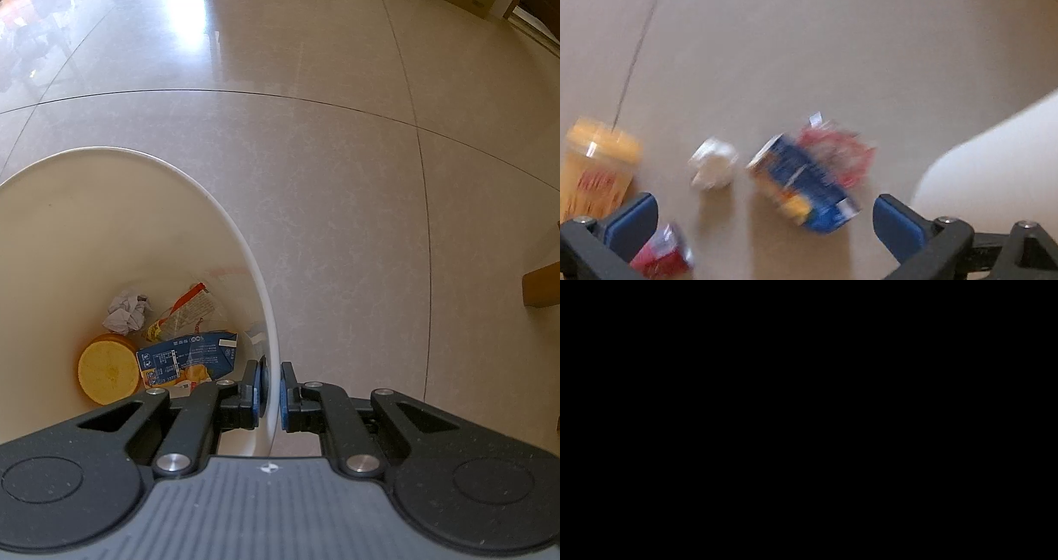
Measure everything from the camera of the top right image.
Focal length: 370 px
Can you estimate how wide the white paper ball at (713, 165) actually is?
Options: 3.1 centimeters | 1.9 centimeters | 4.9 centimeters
4.9 centimeters
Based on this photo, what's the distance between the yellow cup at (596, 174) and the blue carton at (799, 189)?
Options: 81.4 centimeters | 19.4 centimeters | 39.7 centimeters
19.4 centimeters
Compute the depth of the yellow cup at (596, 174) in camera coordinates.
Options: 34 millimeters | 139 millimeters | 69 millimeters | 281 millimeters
281 millimeters
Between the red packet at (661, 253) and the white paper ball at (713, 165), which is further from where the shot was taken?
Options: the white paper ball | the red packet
the white paper ball
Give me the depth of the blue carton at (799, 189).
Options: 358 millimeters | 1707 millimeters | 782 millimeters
358 millimeters
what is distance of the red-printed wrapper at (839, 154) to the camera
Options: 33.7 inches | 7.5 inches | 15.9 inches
15.9 inches
